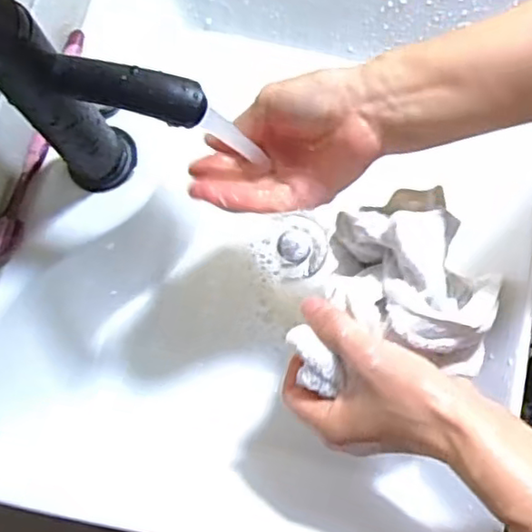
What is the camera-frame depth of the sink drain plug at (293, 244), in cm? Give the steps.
Edge pixels: (296, 215), (296, 280)
Actual span across the line of sight ≈ 5.8 cm
Span in the image = 280 − 215 = 65 px
Focal length ≈ 640 px
Distance = focal length × actual span / span in the image = 640 × 5.8 / 65 = 57.1 cm
